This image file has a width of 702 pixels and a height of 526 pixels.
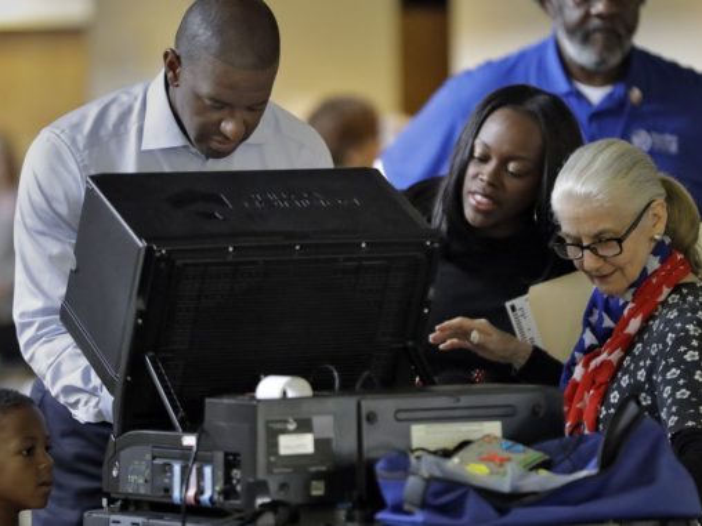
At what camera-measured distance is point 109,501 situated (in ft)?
12.6

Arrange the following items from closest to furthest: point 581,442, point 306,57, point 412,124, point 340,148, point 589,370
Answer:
point 581,442
point 589,370
point 412,124
point 340,148
point 306,57

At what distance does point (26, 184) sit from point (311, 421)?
1.15 m

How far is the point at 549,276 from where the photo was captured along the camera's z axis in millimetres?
4938

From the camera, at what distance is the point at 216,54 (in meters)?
4.09

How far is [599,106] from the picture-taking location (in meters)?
6.39

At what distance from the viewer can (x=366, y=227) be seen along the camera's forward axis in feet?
11.9

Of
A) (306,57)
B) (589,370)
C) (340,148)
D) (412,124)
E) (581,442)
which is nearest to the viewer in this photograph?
(581,442)

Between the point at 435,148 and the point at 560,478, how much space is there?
10.6 feet

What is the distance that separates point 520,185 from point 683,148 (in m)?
1.59

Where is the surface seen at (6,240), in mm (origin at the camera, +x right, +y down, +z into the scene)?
(-1572, -101, 12382)

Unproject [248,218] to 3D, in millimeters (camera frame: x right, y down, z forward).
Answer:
(-135, -58, 3571)

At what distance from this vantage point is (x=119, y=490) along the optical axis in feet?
12.2

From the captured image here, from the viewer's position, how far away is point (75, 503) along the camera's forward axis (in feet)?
14.4

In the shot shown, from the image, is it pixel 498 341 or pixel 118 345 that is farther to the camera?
pixel 498 341

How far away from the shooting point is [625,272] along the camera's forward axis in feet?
13.0

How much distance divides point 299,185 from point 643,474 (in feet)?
2.47

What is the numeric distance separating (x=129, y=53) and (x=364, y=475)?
10688 mm

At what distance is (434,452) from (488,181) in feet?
5.16

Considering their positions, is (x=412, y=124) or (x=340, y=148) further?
(x=340, y=148)

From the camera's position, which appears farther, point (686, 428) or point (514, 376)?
point (514, 376)

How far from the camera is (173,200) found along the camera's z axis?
3588mm

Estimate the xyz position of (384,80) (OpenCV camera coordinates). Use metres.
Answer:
(0.18, -0.97, 14.40)
